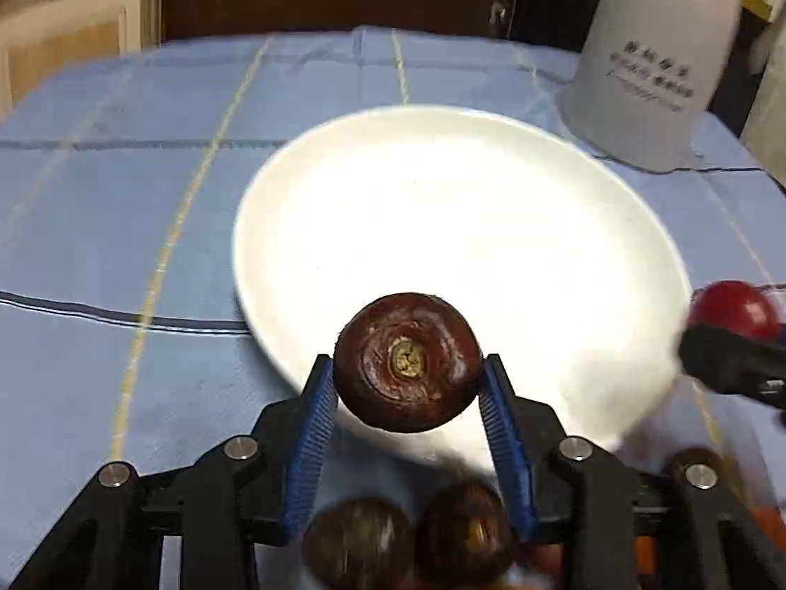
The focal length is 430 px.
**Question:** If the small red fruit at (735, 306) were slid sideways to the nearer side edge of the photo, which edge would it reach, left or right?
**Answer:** Right

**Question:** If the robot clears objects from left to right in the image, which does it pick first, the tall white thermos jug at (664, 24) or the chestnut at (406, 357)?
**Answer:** The chestnut

